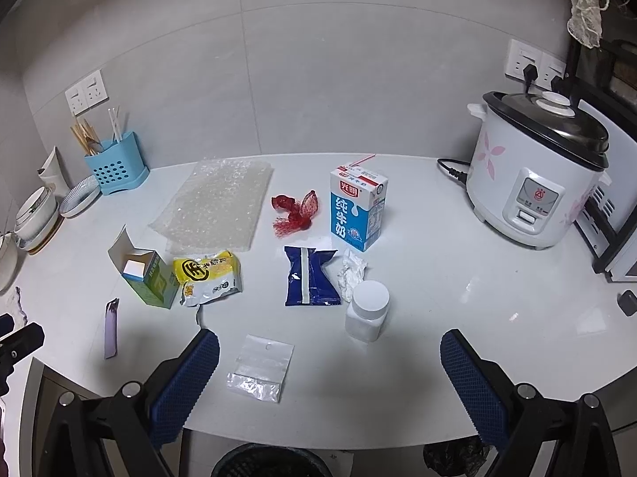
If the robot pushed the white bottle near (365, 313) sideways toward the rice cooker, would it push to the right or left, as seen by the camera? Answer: right
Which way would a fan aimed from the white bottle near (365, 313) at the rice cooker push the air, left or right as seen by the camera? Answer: right
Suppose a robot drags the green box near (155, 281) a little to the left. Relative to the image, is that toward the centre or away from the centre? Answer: away from the centre
